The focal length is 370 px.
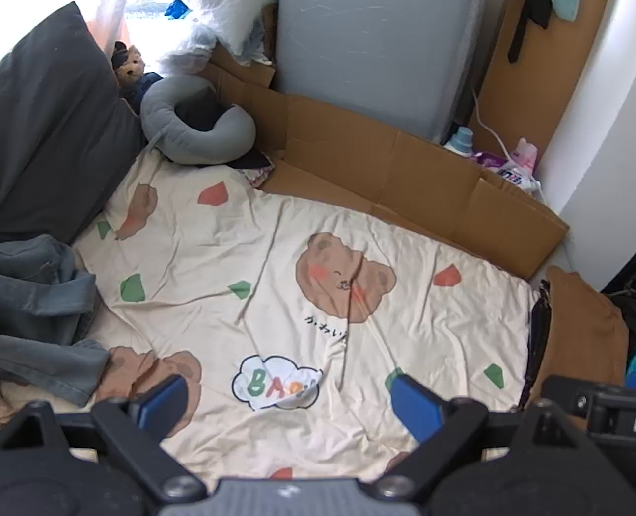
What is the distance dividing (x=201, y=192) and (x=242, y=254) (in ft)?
0.582

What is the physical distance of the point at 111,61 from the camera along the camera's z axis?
2.244 feet

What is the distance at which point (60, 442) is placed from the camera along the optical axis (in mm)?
58

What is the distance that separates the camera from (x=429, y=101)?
0.768 m

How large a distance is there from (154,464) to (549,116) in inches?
45.03

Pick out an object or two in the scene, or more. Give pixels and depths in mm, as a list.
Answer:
- crumpled blue-grey denim garment (3, 301): 417 mm
- dark grey pillow (27, 135): 494 mm

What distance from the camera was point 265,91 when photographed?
86.1 cm

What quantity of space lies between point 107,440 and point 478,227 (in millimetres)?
866

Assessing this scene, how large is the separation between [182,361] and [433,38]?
0.820 meters

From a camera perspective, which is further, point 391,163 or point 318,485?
point 391,163

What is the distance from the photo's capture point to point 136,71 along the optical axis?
741 mm

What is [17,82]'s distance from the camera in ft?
1.492

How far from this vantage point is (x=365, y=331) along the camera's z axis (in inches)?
26.74

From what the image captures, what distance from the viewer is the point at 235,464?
490mm

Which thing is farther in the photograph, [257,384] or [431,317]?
[431,317]

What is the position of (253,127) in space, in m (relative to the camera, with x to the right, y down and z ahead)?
(-0.159, -0.336, 0.884)

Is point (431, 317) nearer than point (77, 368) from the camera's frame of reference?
No

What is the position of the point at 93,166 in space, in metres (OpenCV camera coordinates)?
(-0.473, -0.208, 0.658)
